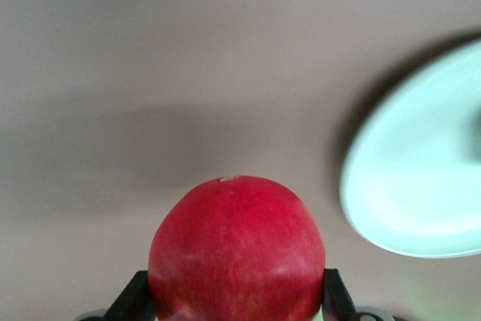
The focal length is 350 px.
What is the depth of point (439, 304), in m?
0.446
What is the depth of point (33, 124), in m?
0.256
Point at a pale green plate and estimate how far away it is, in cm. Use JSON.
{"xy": [426, 194], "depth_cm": 30.3}
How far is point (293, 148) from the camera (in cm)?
27.8
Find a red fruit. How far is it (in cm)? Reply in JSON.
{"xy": [236, 270], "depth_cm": 12.0}
